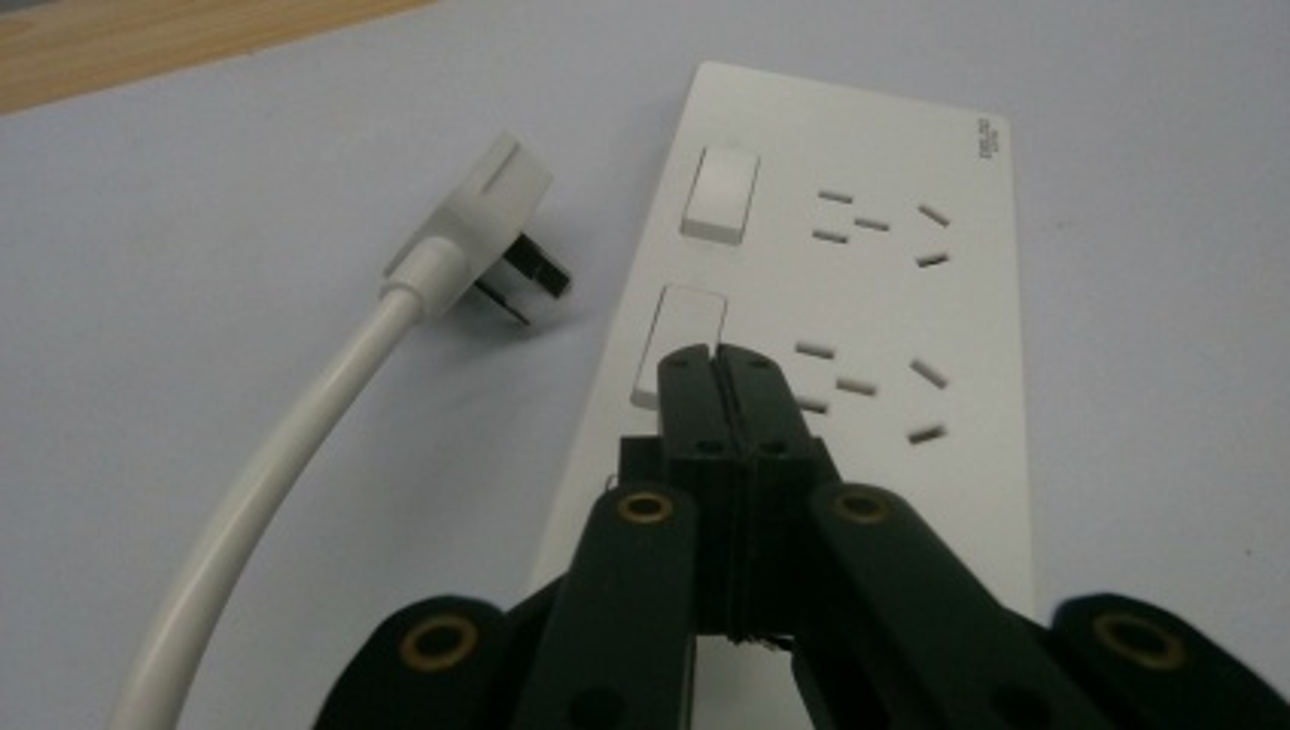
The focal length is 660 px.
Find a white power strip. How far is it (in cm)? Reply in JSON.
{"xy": [850, 287], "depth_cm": 14.3}
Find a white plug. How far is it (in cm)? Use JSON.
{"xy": [485, 232], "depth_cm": 13.5}
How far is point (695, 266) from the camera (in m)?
0.145
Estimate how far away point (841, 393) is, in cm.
13.0
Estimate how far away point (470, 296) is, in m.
0.169
